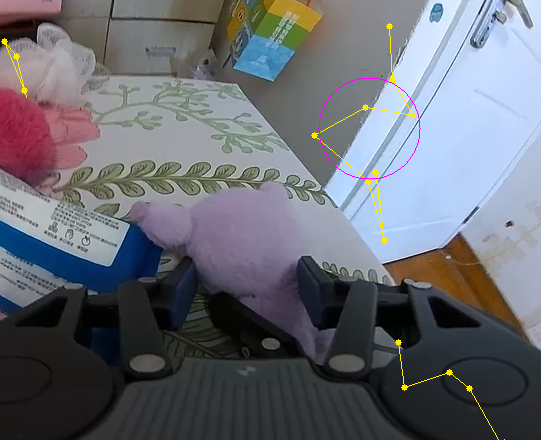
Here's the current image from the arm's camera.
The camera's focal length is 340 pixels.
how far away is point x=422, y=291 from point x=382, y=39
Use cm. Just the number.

54.2

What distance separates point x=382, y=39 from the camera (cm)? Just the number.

50.3

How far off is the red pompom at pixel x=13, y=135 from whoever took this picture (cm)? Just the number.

14.4

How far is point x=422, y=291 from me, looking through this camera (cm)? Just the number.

9.7

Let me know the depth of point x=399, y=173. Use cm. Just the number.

76.0

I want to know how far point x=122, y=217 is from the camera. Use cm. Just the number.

18.4

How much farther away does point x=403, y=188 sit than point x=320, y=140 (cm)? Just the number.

15.0

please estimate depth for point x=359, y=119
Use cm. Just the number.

58.3

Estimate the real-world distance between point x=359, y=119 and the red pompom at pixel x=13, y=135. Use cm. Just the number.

55.2

